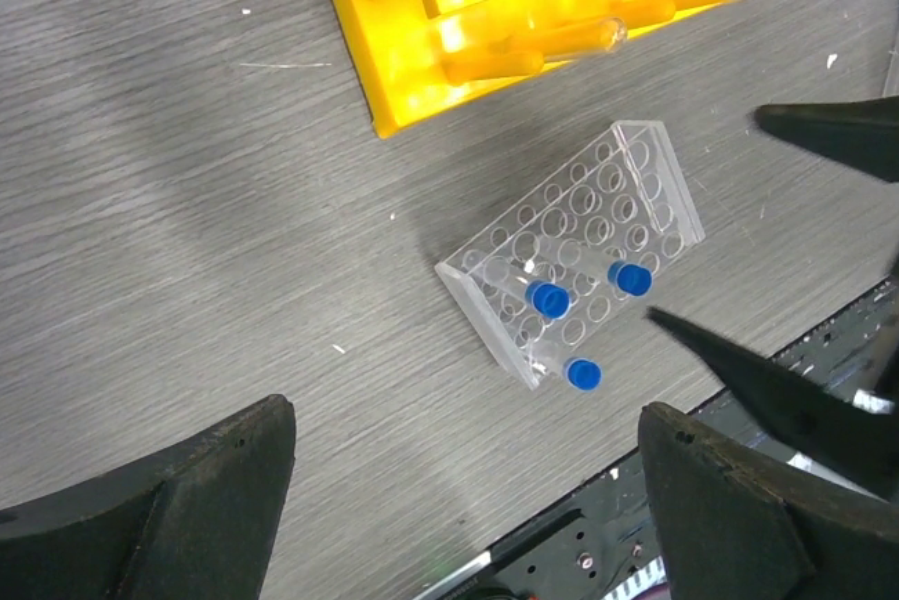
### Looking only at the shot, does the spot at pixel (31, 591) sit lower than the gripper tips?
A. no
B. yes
B. yes

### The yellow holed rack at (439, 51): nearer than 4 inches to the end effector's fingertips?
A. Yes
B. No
B. No

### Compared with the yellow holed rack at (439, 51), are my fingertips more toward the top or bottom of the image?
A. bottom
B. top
A. bottom

